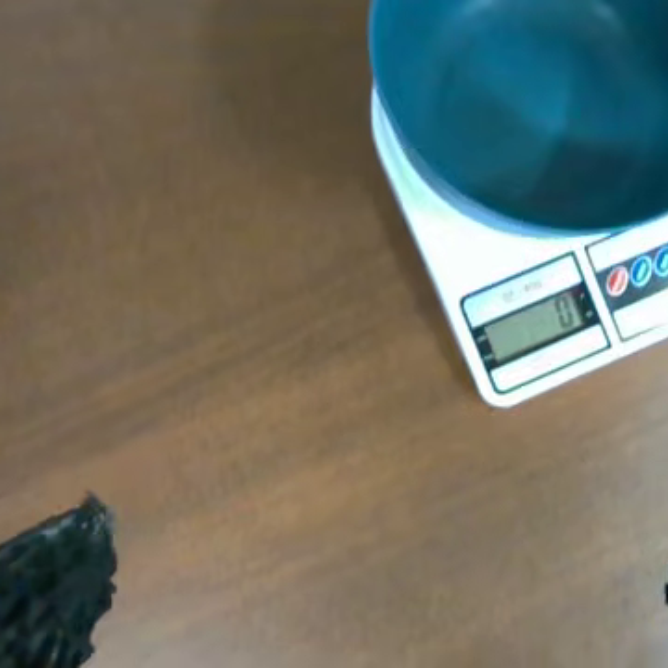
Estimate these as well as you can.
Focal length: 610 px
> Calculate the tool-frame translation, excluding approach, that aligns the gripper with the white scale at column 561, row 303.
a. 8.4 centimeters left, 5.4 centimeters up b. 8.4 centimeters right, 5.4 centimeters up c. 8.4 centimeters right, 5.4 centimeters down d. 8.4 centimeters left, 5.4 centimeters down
c
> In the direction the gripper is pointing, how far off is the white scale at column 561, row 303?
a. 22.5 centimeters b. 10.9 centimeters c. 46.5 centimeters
a
